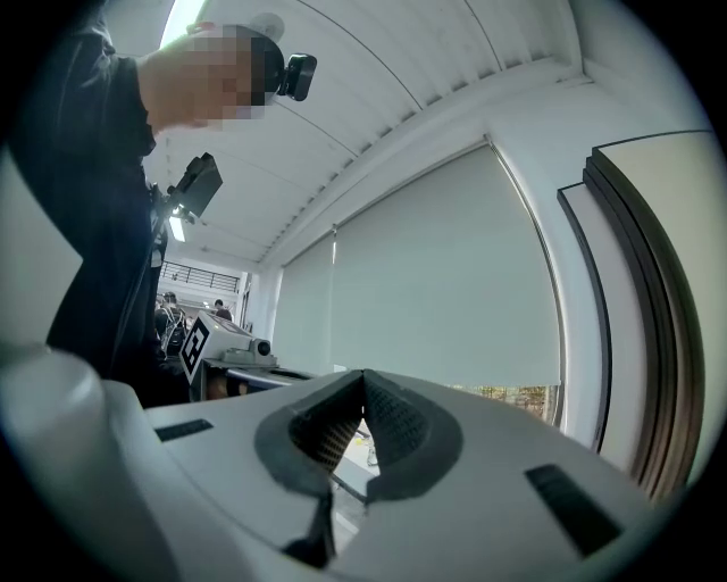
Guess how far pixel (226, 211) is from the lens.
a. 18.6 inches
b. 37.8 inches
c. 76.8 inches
c
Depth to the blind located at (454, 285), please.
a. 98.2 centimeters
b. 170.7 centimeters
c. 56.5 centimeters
a
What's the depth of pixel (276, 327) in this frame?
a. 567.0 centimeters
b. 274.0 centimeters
b
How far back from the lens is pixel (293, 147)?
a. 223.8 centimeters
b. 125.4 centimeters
b
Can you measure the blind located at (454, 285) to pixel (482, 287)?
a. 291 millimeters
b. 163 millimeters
b
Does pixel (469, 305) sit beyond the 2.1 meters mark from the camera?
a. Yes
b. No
b
